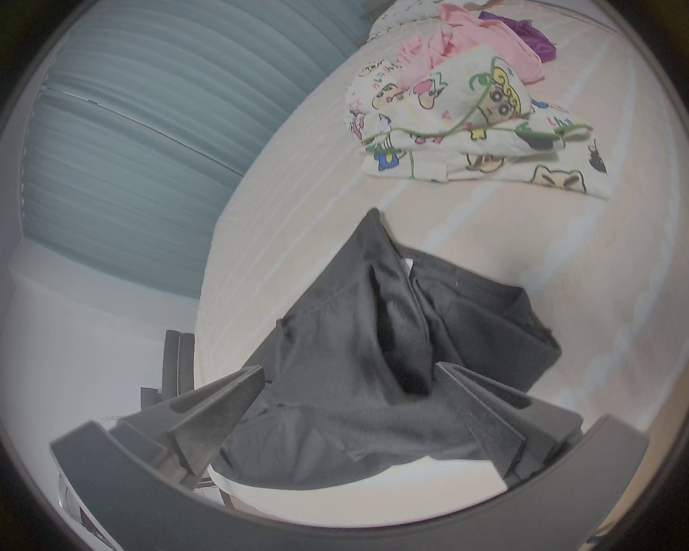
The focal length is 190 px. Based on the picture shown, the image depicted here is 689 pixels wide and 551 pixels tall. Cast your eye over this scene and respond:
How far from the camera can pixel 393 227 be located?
17.9cm

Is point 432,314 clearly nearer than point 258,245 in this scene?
Yes

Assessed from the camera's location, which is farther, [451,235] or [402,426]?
[451,235]

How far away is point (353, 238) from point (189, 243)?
2.043m

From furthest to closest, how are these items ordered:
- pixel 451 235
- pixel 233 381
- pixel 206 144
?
1. pixel 206 144
2. pixel 451 235
3. pixel 233 381

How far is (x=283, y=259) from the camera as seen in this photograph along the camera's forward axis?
299 millimetres

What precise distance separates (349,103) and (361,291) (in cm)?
26.6

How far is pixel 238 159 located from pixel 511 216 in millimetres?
1630

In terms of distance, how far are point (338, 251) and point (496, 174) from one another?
0.582ft

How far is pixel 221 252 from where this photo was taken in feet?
2.230

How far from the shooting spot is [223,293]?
1.632 ft

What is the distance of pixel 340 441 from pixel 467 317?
0.145 meters

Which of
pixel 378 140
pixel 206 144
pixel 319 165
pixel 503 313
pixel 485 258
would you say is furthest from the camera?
pixel 206 144

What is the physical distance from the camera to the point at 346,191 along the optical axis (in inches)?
9.59

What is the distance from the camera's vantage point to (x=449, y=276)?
0.129 metres

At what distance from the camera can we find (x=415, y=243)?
15.8cm

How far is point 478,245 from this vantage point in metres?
0.122

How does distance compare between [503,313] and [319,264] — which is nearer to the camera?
[503,313]

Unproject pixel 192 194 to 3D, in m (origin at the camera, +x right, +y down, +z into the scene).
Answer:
(-1.256, -0.667, 1.195)

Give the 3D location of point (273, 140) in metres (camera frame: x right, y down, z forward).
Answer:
(-0.372, -0.706, 0.806)

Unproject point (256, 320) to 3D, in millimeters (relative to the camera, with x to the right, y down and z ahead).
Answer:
(-155, 79, 303)

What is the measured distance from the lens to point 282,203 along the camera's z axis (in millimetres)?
378

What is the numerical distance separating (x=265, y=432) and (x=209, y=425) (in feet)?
0.745
